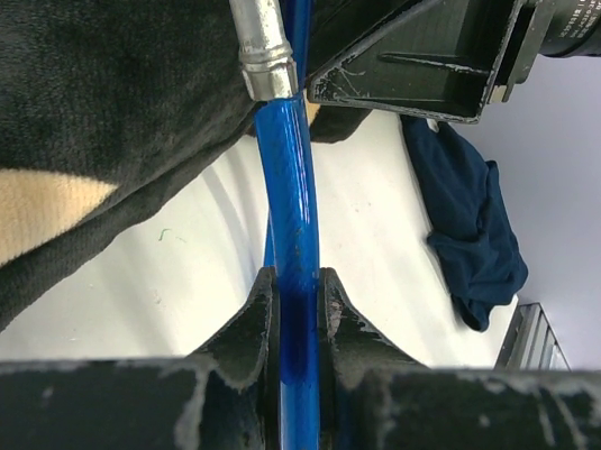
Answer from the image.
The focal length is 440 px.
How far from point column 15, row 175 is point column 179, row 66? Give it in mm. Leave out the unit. 68
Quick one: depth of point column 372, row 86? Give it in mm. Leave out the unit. 199
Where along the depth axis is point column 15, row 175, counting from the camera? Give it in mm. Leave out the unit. 141
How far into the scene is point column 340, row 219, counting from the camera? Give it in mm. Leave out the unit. 394
